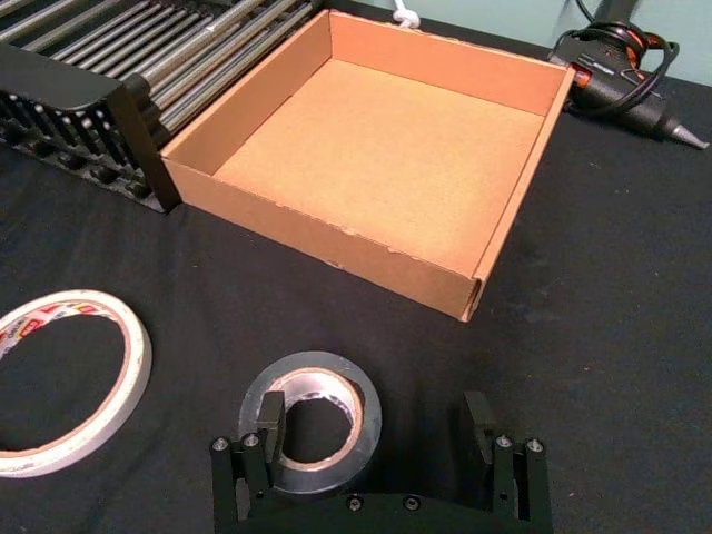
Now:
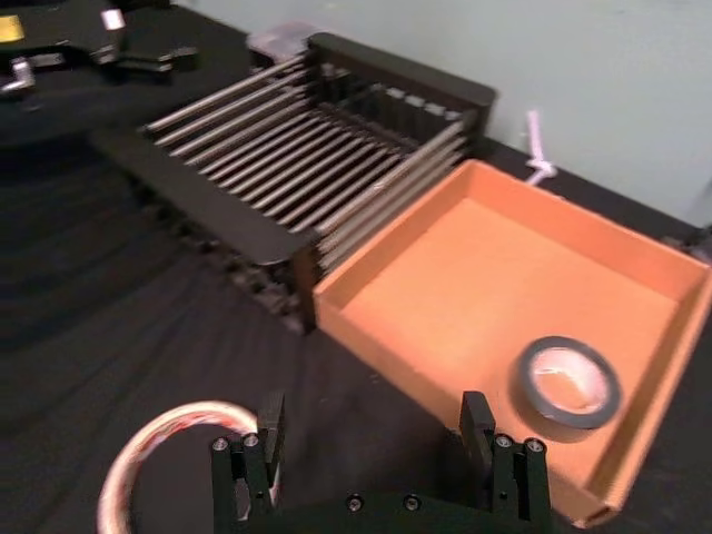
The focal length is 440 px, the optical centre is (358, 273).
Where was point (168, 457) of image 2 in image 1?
[27, 357]
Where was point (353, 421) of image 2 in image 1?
[231, 279]
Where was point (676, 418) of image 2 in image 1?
[549, 214]
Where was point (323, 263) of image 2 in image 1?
[164, 120]
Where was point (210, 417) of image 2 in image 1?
[66, 307]
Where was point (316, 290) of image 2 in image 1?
[163, 153]
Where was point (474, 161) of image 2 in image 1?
[329, 11]
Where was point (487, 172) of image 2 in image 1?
[346, 20]
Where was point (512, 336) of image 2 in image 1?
[388, 173]
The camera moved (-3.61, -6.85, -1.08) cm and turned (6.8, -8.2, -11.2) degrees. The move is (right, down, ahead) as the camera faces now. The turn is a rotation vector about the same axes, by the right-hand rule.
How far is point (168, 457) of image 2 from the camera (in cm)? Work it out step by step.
Same point in image 1: (27, 357)
Lens distortion: small
Corrected for the turn = (27, 357) rotated by (-6.8, 8.2, 11.2) degrees = (97, 346)
Shift in y = 346 - 457 = -111 px
Pixels from centre = 346 - 273 = 73 px
Depth = (focal length · move down - pixels from centre · move ahead) / shift = (440 · (-6.85) - 73 · (-1.08)) / (-111) = (-3014 - (-78.84)) / (-111) = -2935.16 / (-111) = 26.4 cm
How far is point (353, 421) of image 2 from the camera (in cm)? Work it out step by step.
Same point in image 1: (231, 279)
Lens distortion: small
Corrected for the turn = (231, 279) rotated by (-6.8, 8.2, 11.2) degrees = (292, 312)
Shift in y = 312 - 421 = -109 px
Pixels from centre = 312 - 273 = 39 px
Depth = (focal length · move down - pixels from centre · move ahead) / shift = (440 · (-6.85) - 39 · (-1.08)) / (-109) = (-3014 - (-42.12)) / (-109) = -2971.88 / (-109) = 27.3 cm
